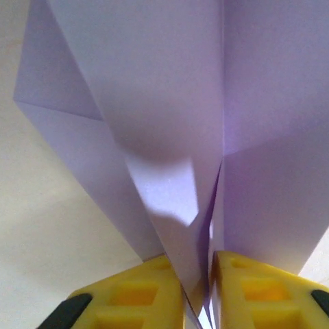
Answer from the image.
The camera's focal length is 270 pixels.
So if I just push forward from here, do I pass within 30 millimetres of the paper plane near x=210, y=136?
no
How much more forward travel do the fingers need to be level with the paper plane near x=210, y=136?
1.5 centimetres
